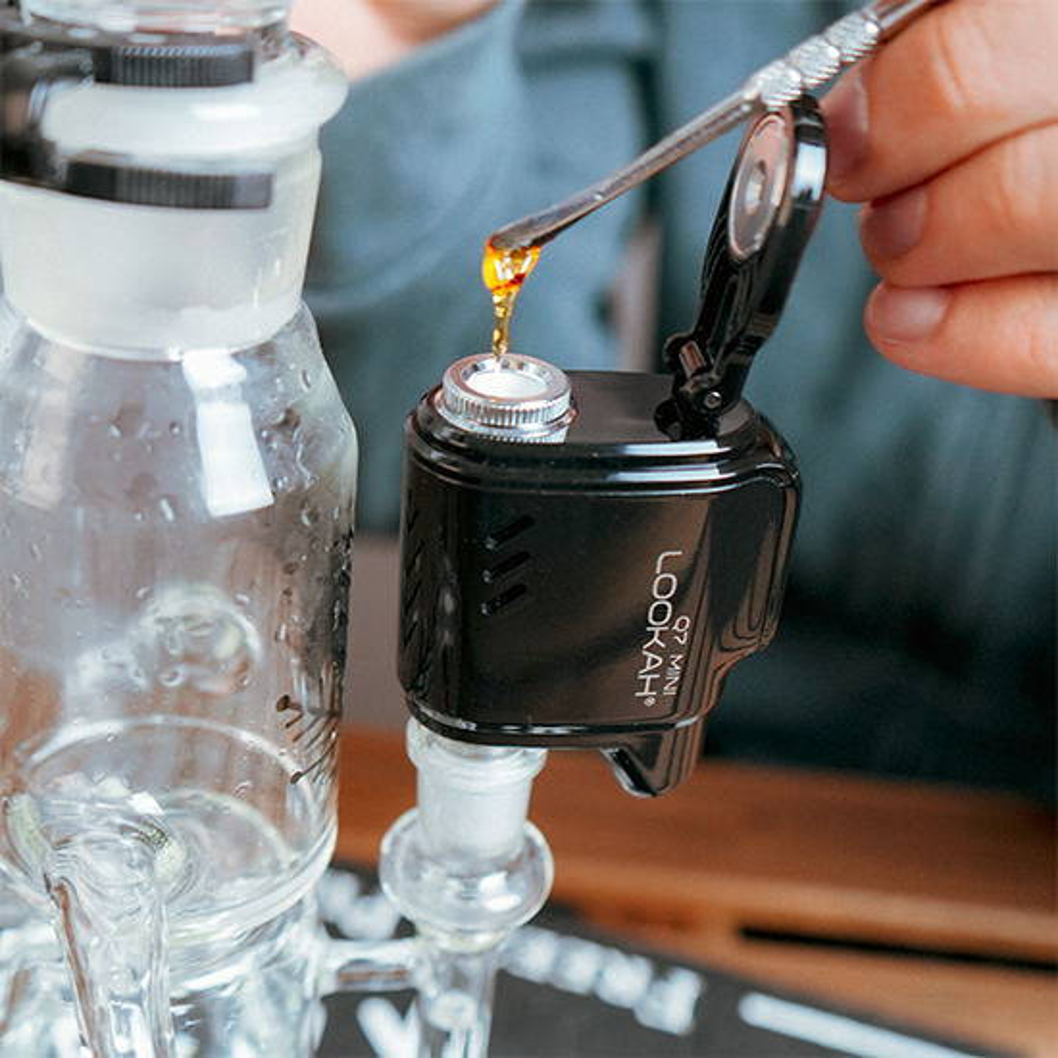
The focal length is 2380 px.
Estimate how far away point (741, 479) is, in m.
0.306
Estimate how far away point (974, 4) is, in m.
0.376
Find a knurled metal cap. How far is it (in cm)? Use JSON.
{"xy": [506, 397], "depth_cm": 30.4}
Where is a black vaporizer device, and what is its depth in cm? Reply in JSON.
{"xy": [614, 510], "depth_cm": 30.2}
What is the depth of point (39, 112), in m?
0.278
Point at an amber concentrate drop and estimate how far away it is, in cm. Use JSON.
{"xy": [506, 285], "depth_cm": 33.8}
